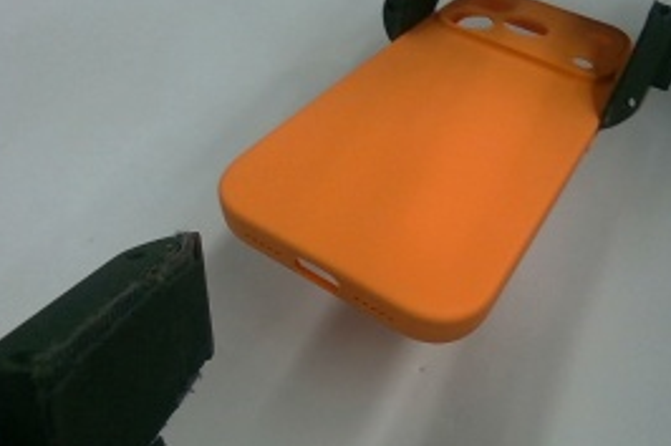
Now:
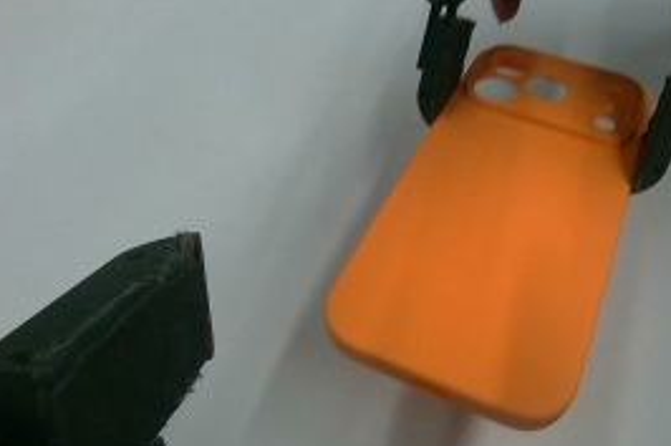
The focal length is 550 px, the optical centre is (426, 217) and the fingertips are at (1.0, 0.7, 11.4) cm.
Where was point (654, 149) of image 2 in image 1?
[626, 82]
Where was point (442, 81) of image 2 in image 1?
out of view
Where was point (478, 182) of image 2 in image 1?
[423, 92]
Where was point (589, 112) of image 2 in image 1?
[567, 50]
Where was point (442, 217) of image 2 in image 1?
[375, 116]
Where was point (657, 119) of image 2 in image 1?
[635, 52]
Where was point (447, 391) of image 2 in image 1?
[352, 285]
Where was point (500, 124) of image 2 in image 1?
[468, 47]
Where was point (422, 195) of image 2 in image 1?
[359, 93]
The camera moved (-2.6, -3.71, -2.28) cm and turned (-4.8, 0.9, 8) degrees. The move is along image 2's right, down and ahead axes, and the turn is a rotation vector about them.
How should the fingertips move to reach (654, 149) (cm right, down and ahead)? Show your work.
In image 1: (626, 82)
Lens distortion: small
Corrected for the turn = (626, 82) rotated by (4.8, -0.9, -8) degrees = (597, 6)
Parallax in y = 6 - 149 = -143 px
Pixels from centre = 6 - 217 = -211 px
Depth = (focal length · move down - pixels from centre · move ahead) / parallax = (550 · (-3.71) - (-211) · (-2.28)) / (-143) = (-2040.5 - 481.08) / (-143) = -2521.58 / (-143) = 17.6 cm
Right of the camera = (x - centre x) · depth / focal length = (654 - 426) · 17.6 / 550 = 7.3 cm
Down from the camera = (y - centre y) · depth / focal length = (149 - 217) · 17.6 / 550 = -2.2 cm
From the fingertips = (right, down, depth) - fingertips = (7.3, -2.2, 17.6) - (1.0, 0.7, 11.4) = (6.3, -2.9, 6.2) cm
Between the fingers? no
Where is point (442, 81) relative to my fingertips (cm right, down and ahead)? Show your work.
In image 1: out of view, so can't triangulate
Depth by eye ≈ 20.2 cm
Right of the camera = (x - centre x) · depth / focal length = (442 - 426) · 20.2 / 550 = 0.6 cm
Down from the camera = (y - centre y) · depth / focal length = (81 - 217) · 20.2 / 550 = -5.0 cm
From the fingertips = (right, down, depth) - fingertips = (0.6, -5.0, 20.2) - (1.0, 0.7, 11.4) = (-0.4, -5.7, 8.8) cm
Between the fingers? no
